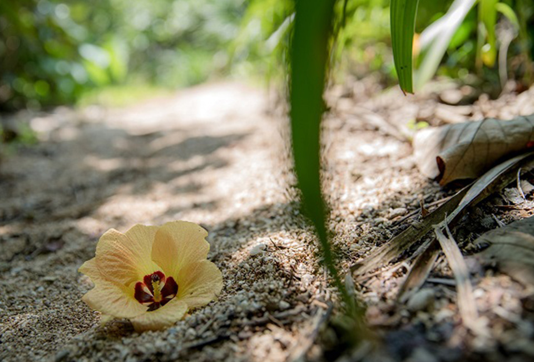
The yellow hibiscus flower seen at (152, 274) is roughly 3.2 inches across.
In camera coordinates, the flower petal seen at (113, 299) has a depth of 15.1 inches.
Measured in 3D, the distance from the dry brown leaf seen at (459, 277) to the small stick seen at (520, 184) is 4.7 inches.
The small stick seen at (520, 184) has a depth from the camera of 17.1 inches.
